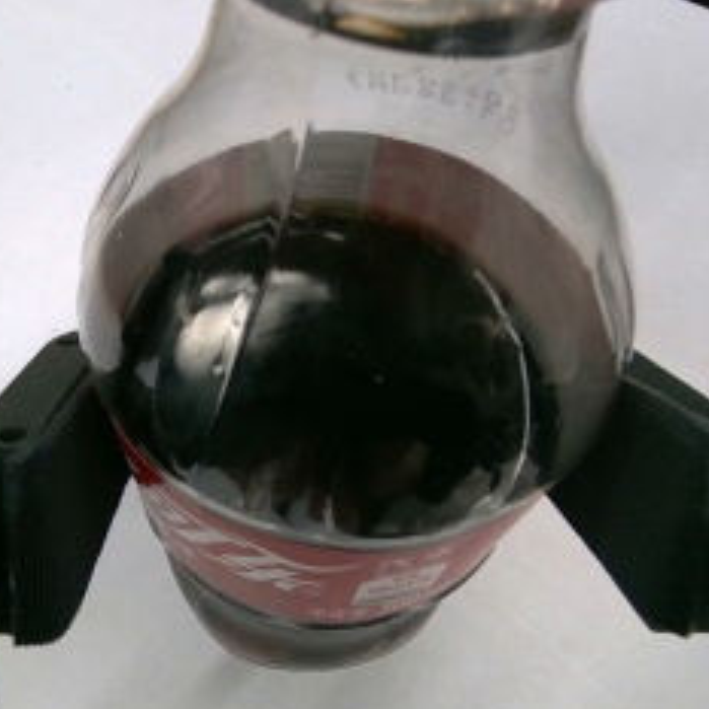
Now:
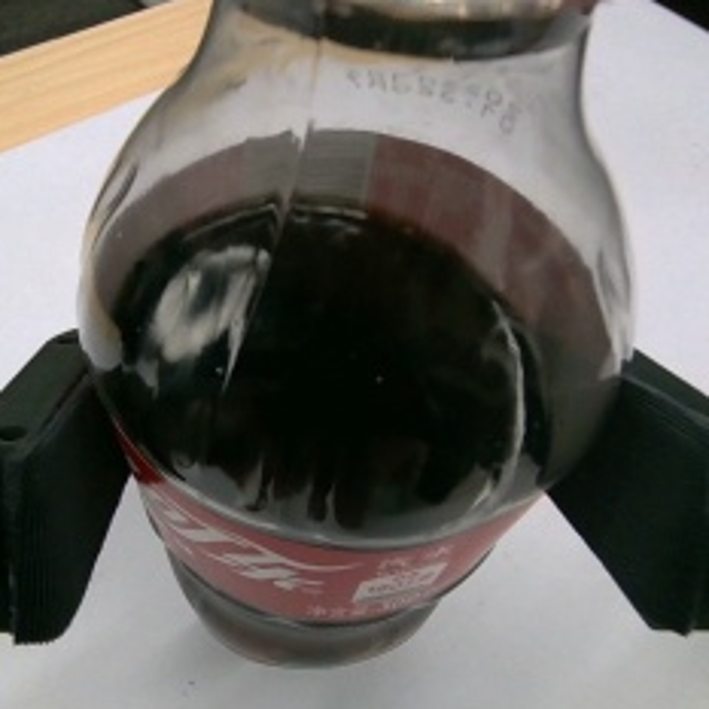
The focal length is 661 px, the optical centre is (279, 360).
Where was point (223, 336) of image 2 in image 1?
moved
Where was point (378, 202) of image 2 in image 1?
moved
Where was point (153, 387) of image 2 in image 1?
on the gripper
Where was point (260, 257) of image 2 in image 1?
moved
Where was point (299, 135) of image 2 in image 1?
moved
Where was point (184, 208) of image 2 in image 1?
moved
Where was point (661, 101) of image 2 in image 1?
out of view
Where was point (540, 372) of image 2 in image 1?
on the gripper
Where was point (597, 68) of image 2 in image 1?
out of view
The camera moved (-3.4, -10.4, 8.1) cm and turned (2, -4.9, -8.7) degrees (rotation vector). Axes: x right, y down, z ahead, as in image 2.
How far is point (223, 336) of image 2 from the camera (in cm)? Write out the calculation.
Same point in image 1: it moved, so can't triangulate
Estimated depth: about 7.0 cm
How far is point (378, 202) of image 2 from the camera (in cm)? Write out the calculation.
Same point in image 1: it moved, so can't triangulate
Estimated depth: about 6.7 cm
